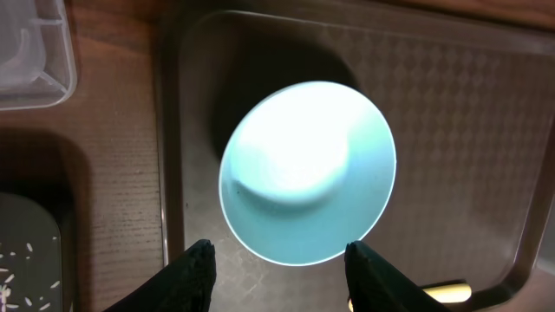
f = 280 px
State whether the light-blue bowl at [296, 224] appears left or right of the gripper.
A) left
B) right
B
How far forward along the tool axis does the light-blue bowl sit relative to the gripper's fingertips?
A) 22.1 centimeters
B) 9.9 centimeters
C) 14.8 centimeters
B
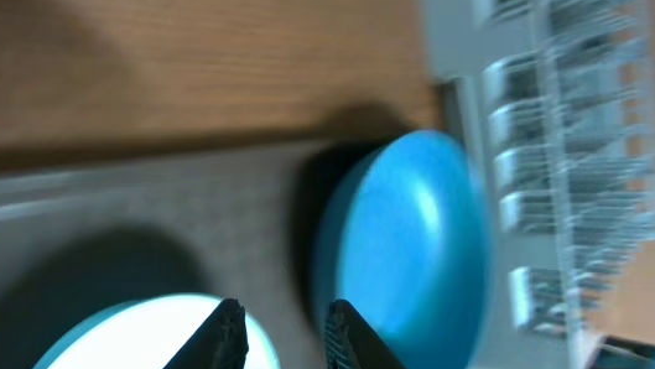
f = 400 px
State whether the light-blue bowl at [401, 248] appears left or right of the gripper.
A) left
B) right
B
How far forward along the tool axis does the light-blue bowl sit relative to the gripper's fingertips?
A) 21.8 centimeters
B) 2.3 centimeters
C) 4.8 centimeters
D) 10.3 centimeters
A
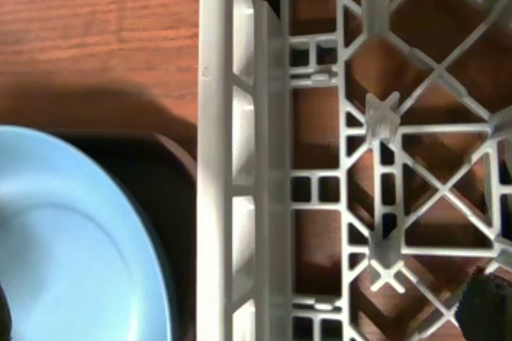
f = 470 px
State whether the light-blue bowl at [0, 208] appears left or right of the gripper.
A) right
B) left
B
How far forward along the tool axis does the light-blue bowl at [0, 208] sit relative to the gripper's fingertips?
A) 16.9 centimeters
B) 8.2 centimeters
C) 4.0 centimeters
A
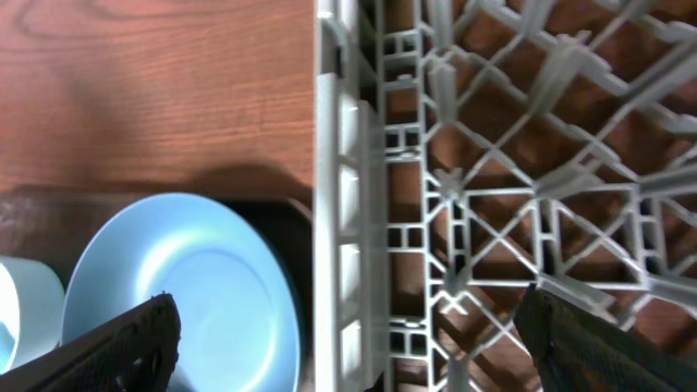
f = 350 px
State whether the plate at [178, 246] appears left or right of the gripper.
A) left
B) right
A
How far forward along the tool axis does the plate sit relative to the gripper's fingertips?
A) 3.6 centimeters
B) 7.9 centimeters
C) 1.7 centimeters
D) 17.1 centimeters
D
